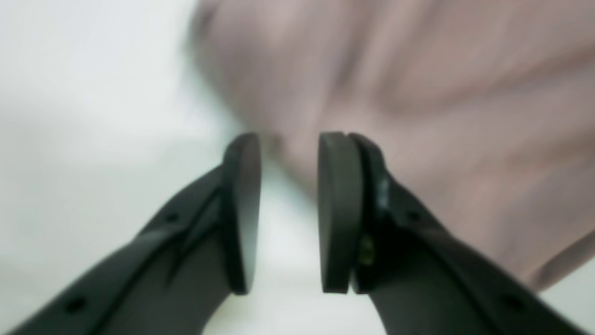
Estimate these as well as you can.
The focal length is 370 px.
I'd like the distance from the camera to the T-shirt near (470, 101). Report lengths in m.
Answer:
0.166 metres
I'd like the distance from the camera to pixel (97, 13). Report lengths in m.
Answer:
0.175 metres
I'd like the distance from the camera to pixel (154, 50). Report lengths in m.
Answer:
0.172 metres
I'd like the distance from the camera to pixel (222, 18). Report lengths in m.
Answer:
0.167 metres
I'd like the distance from the camera to pixel (95, 102). Report lengths in m.
Answer:
0.178 metres
I'd like the distance from the camera to pixel (239, 19). Report lengths in m.
Answer:
0.166 metres
